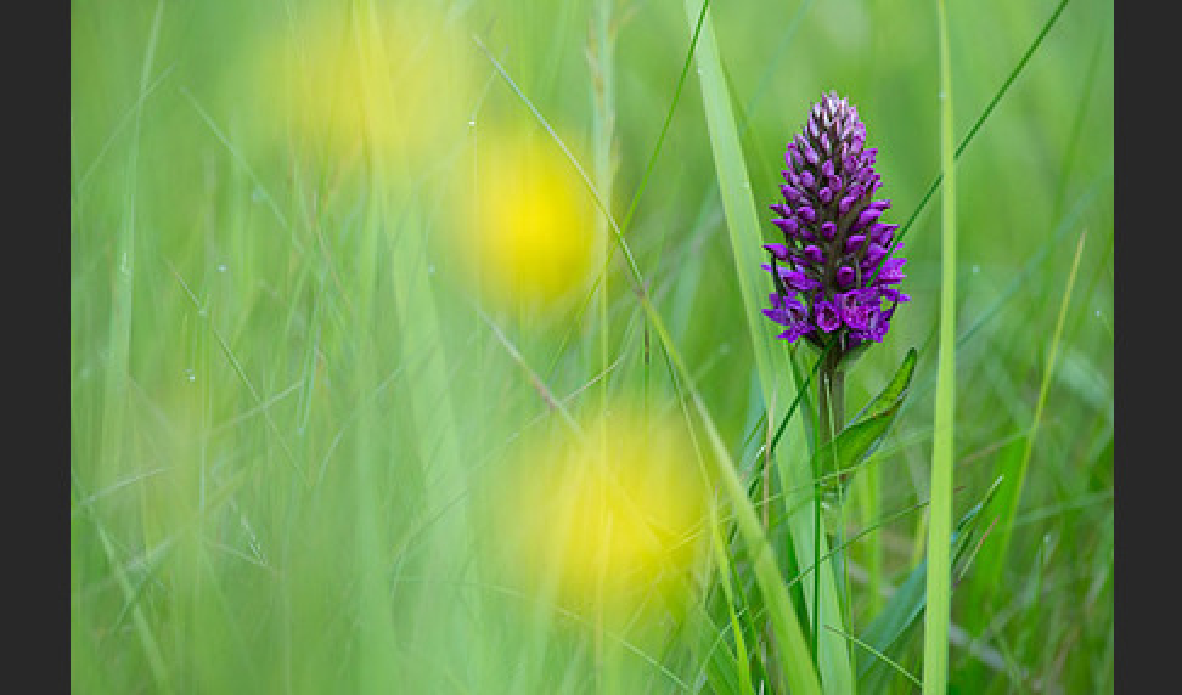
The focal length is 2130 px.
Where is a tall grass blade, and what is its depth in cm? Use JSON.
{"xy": [1027, 450], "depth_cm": 61.5}
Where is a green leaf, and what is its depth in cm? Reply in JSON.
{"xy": [869, 424], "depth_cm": 56.2}
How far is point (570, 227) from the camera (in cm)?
61.5
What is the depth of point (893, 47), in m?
0.652
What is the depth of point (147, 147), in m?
0.662
